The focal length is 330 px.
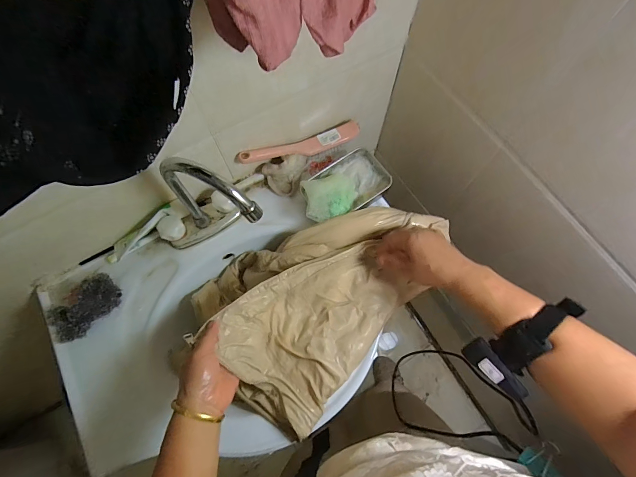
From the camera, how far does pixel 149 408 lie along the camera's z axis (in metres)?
0.54

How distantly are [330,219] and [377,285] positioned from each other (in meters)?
0.13

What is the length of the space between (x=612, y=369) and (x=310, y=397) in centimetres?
34.9

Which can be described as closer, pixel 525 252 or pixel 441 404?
pixel 525 252

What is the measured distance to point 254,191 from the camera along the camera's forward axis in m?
0.63

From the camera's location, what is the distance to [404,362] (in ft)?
4.07

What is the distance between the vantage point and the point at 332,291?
511 mm

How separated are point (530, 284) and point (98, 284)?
2.398 feet

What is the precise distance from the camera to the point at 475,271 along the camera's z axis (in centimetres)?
38.0

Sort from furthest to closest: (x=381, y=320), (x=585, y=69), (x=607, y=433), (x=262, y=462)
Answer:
(x=262, y=462), (x=381, y=320), (x=585, y=69), (x=607, y=433)

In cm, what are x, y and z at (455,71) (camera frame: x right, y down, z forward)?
(20.4, -24.8, 49.4)

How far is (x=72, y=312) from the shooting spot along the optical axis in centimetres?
52.9

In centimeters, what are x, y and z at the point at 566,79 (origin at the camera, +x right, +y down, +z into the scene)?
(27.1, -17.3, 36.2)

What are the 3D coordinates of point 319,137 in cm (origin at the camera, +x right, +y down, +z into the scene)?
(0.2, -19.0, 62.3)

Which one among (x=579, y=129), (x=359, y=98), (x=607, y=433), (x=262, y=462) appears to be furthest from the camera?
(x=262, y=462)

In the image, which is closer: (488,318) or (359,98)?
(488,318)

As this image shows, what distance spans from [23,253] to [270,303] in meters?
0.38

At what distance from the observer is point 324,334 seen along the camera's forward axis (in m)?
0.49

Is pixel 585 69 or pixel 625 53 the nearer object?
pixel 625 53

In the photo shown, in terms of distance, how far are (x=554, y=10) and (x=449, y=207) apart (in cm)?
39.7

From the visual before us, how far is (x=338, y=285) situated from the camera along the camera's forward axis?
51.1 centimetres

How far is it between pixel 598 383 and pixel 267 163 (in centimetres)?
54.1

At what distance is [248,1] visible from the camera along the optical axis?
23.9cm
